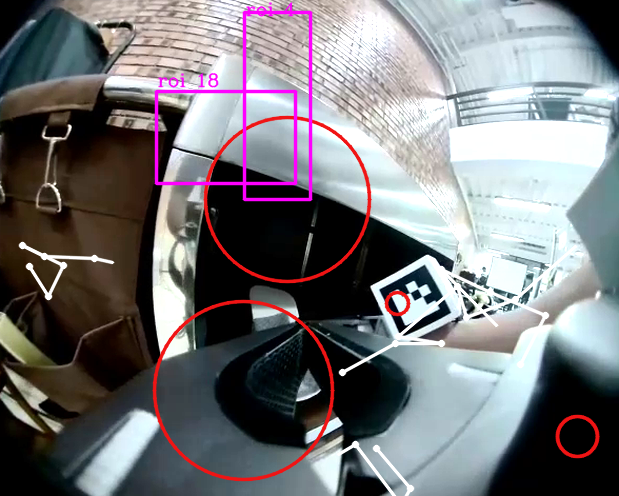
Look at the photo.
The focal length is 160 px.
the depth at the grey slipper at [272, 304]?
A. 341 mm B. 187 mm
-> A.
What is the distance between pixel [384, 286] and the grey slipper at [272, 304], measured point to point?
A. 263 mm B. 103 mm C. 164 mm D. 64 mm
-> A.
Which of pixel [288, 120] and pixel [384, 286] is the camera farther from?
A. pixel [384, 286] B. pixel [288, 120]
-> A.
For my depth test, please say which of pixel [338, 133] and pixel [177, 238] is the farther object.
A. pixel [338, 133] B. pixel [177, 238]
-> A.
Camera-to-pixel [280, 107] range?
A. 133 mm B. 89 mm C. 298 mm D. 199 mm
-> B.
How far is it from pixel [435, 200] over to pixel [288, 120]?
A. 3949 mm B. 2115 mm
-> B.
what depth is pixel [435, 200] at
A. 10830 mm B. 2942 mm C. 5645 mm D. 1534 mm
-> D.
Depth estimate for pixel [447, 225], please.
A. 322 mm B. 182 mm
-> A.
